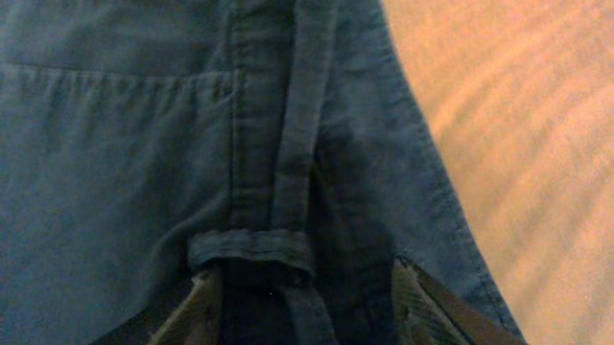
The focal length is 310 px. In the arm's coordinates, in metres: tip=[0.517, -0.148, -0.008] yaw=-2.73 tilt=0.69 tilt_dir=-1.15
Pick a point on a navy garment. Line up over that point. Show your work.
Navy garment: at (216, 140)
Spot straight below the gripper: (303, 285)
Error right in the image ≈ -0.031 m
Error up in the image ≈ 0.047 m
Image right, in the arm's axes = (cos(yaw), sin(yaw)) = (cos(-2.73), sin(-2.73)) = (-0.916, -0.400)
Image up, in the arm's axes = (-sin(yaw), cos(yaw)) = (0.400, -0.916)
Move = error right × image right + error up × image up = -0.031 × (-0.916, -0.400) + 0.047 × (0.400, -0.916) = (0.047, -0.031) m
Goal = tip + move = (0.517, -0.148) + (0.047, -0.031) = (0.564, -0.179) m
Distance to move = √(0.047² + (-0.031)²) = 0.056 m
Lined up before moving (within 0.02 m)? 0.056 ≥ 0.02, so no
